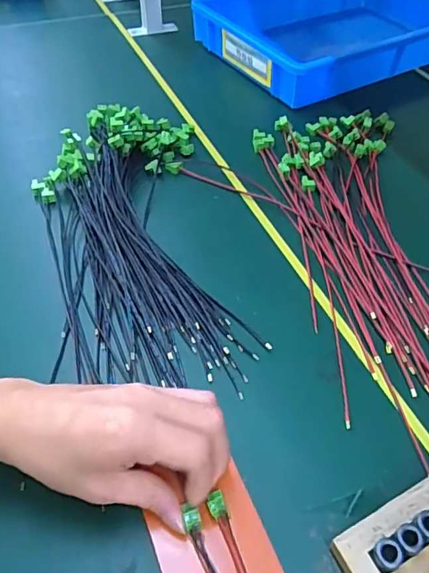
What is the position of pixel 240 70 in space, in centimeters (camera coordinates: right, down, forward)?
(4.1, -34.2, 77.2)

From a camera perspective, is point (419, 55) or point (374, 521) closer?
point (374, 521)

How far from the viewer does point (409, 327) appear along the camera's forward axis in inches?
18.32

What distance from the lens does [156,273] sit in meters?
0.491

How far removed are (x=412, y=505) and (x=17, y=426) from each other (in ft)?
0.874

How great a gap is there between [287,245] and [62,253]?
236 mm

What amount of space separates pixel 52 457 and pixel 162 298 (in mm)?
195

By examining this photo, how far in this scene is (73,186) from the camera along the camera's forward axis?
0.564 m

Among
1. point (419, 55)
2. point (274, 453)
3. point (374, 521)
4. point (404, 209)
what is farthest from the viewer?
point (419, 55)

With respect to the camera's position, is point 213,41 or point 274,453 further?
point 213,41

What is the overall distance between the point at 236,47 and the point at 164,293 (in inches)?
18.46

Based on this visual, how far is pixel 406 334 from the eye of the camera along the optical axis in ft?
1.507

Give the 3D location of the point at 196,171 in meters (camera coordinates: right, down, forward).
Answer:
(-0.022, -0.141, 0.606)

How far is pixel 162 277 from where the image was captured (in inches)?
19.29

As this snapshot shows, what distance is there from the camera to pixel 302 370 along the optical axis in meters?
0.435

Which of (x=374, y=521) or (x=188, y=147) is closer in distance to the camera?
(x=374, y=521)

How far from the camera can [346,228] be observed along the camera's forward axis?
55.0 cm

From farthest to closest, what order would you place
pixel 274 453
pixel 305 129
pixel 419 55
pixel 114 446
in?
1. pixel 419 55
2. pixel 305 129
3. pixel 274 453
4. pixel 114 446

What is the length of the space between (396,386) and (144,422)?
0.757 feet

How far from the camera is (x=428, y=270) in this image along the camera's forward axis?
1.680ft

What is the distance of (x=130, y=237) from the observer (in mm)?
510

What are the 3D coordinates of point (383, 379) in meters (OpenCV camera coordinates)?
(0.146, 0.080, 0.428)

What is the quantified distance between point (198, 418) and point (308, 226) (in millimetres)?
295
